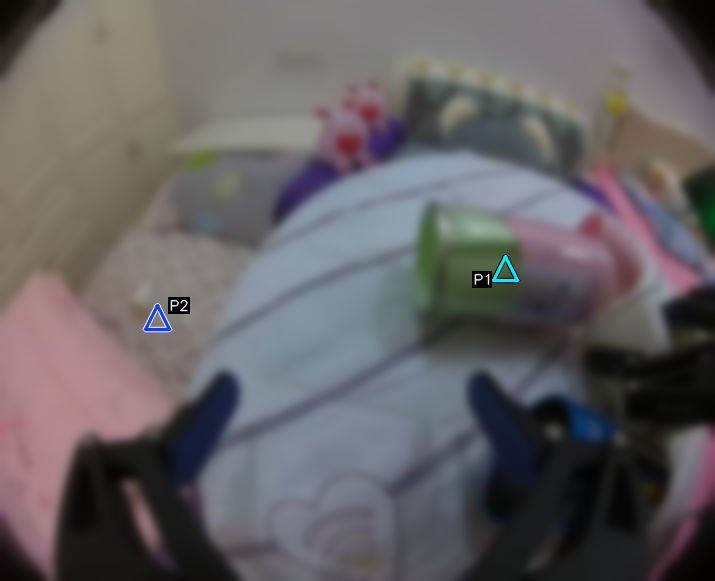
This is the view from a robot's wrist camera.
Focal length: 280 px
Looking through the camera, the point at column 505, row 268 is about 4.8 inches away.
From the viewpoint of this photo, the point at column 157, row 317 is 26.0 inches away.
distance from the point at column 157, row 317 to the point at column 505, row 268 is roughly 33.2 inches
